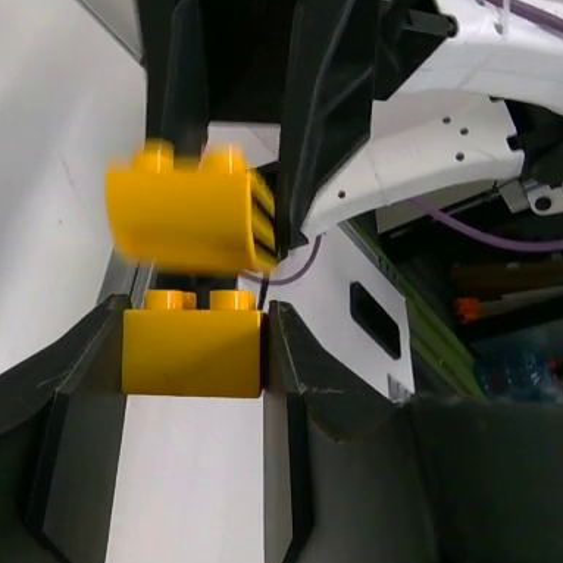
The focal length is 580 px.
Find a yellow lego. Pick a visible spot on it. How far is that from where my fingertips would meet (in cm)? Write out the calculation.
Where the fingertips would meet: at (186, 314), depth ≈ 14.9 cm
Yellow lego: at (183, 350), depth ≈ 13.0 cm
Forward = object depth - fingertip depth = 13.0 - 14.9 = -1.9 cm
Right of the fingertips ≈ 0.0 cm
Down from the fingertips ≈ 0.6 cm
Straight-line distance = √(forward² + right² + down²) = √((-1.9)² + 0.0² + 0.6²) = 2.0 cm
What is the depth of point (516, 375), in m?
3.871
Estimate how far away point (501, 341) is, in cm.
400.2
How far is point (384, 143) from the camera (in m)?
0.499
